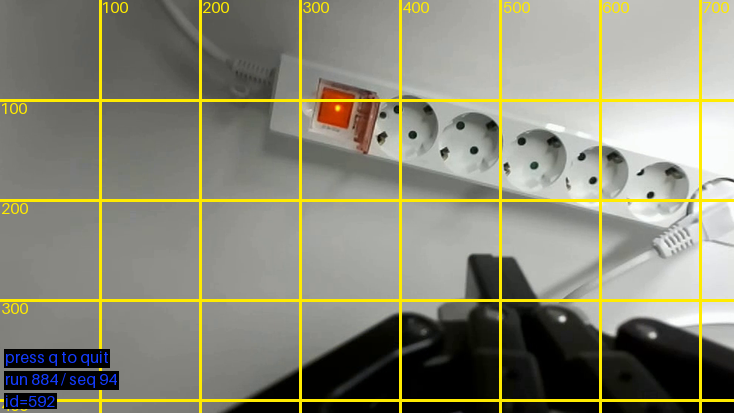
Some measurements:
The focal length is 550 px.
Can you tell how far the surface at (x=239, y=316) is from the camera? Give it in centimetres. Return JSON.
{"result_cm": 43.8}

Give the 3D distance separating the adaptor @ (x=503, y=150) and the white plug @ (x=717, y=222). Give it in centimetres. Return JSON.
{"result_cm": 14.4}

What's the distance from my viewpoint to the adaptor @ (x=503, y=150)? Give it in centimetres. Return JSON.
{"result_cm": 34.7}

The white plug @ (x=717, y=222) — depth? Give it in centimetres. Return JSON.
{"result_cm": 33.8}

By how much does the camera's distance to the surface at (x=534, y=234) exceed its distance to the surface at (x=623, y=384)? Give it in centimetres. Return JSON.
{"result_cm": 31.4}

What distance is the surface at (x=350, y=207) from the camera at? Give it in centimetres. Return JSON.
{"result_cm": 40.4}

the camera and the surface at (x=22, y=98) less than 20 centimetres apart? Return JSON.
{"result": false}

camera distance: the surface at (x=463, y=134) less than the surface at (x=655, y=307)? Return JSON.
{"result": true}

